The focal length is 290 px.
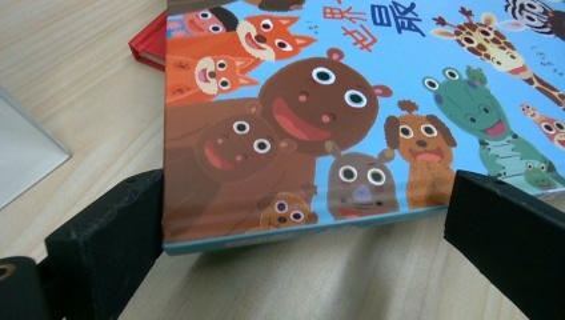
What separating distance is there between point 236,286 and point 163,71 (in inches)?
4.54

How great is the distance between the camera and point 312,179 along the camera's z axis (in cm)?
8.8

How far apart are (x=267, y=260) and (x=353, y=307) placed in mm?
37

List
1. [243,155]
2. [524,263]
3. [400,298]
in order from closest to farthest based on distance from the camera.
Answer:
[524,263]
[243,155]
[400,298]

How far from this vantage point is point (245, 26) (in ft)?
0.378

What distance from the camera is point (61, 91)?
5.58 inches

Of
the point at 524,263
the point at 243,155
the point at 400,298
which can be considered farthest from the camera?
the point at 400,298

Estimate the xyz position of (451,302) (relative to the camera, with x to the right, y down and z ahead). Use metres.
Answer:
(0.067, 0.057, 0.115)

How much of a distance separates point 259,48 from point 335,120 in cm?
4.1

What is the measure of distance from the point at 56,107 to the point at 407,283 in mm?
177

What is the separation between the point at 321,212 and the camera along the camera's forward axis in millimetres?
84

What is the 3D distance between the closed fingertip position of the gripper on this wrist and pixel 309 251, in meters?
0.030

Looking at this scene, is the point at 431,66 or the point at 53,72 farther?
the point at 53,72

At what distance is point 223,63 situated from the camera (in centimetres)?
10.4

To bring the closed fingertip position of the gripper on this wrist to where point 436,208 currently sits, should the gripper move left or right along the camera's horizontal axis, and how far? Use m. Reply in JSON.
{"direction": "right", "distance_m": 0.039}

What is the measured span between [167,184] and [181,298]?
0.050 m

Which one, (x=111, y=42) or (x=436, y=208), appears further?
(x=111, y=42)

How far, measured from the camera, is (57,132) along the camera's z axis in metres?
0.131

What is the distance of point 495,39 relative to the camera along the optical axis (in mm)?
141

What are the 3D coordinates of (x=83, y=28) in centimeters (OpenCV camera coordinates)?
(-11.4, -7.5, 16.4)

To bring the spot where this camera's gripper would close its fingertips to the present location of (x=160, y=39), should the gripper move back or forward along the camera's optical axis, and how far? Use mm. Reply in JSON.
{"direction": "forward", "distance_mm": 40}

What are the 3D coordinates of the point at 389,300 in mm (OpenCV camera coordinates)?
(42, 55, 113)

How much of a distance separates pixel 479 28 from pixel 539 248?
4.94 inches

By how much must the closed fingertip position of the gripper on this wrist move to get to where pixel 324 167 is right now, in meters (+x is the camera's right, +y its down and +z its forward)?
(0.003, -0.005, -0.023)

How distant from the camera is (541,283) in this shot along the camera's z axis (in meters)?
0.062

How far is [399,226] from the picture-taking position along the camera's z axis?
0.419ft

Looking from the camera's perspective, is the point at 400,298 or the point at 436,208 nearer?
the point at 436,208
